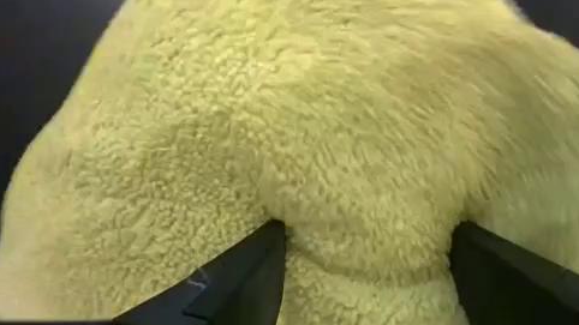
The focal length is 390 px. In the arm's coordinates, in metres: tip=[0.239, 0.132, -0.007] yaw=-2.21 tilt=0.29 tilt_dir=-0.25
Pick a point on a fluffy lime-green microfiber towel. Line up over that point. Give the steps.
Fluffy lime-green microfiber towel: pixel (354, 140)
Spot straight below the gripper: (378, 243)
Gap right in the picture ≈ -0.007 m
Gap up in the picture ≈ 0.028 m
Picture right, in the arm's axes = (cos(yaw), sin(yaw)) = (cos(-2.21), sin(-2.21)) = (-0.597, -0.803)
Picture up, in the arm's axes = (-sin(yaw), cos(yaw)) = (0.803, -0.597)
Move = gap right × picture right + gap up × picture up = -0.007 × (-0.597, -0.803) + 0.028 × (0.803, -0.597) = (0.027, -0.011) m
Goal = tip + move = (0.239, 0.132) + (0.027, -0.011) = (0.266, 0.121) m
Distance to move = √(0.027² + (-0.011)²) = 0.029 m
Lined up before moving (within 0.02 m)? 0.029 ≥ 0.02, so no
